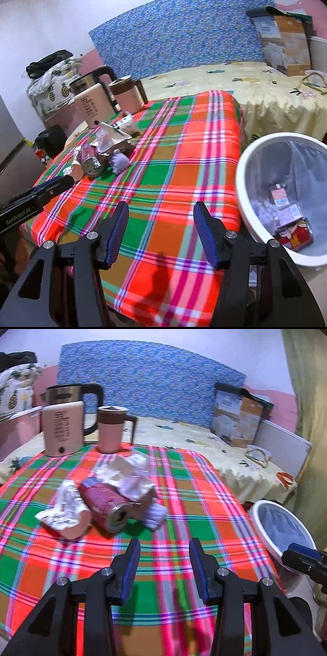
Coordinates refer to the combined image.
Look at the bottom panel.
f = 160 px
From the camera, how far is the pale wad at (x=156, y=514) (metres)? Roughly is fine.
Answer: About 0.23 metres from the camera.
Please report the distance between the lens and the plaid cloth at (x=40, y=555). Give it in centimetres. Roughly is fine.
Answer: Around 15 centimetres.
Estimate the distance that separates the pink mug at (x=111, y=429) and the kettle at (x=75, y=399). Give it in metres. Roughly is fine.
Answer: Roughly 0.16 metres.
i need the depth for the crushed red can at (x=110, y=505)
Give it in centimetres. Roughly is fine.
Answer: Around 19 centimetres.
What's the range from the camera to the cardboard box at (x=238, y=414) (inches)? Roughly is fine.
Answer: Depth: 43 inches.
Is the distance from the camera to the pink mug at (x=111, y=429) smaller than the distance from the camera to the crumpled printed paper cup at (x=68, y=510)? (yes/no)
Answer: No
